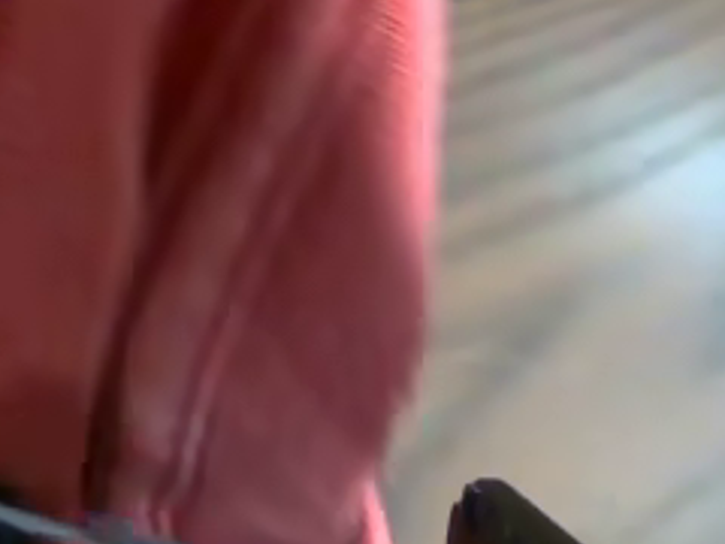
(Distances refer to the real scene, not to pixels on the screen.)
**Question:** how far apart the point at 548,391 and the point at 675,216
Tell me briefly.
**Answer:** My estimate is 4.0cm.

**Question:** The point at 548,391 vs the point at 22,143, which is nearer the lens? Tell me briefly.
**Answer:** The point at 22,143 is closer to the camera.

**Question:** Quick one: depth of the point at 675,216? Tell me briefly.
**Answer:** Maybe 18.6cm.

**Question:** Need the farther of the point at 542,185 and the point at 554,466 from the camera. Tell me briefly.
**Answer:** It's the point at 554,466.

**Question:** Can you estimate how far the point at 554,466 is from the point at 521,445? Tell me briefly.
**Answer:** About 1.2cm.

